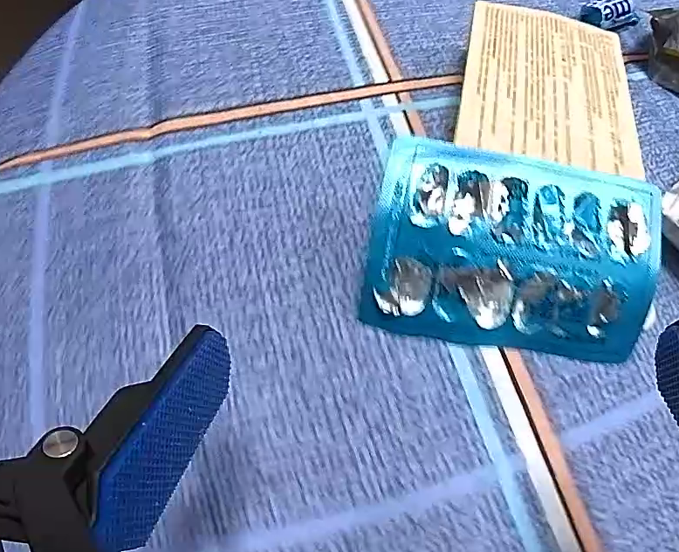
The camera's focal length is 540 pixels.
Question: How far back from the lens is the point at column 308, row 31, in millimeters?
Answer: 259 millimeters

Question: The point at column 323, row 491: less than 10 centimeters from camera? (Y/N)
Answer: N

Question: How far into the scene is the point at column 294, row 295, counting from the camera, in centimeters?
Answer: 19.3 centimeters

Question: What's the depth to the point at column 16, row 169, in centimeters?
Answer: 21.9 centimeters

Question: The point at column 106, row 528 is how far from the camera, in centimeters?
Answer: 7.1 centimeters

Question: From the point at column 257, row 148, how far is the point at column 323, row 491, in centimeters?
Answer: 13.9 centimeters

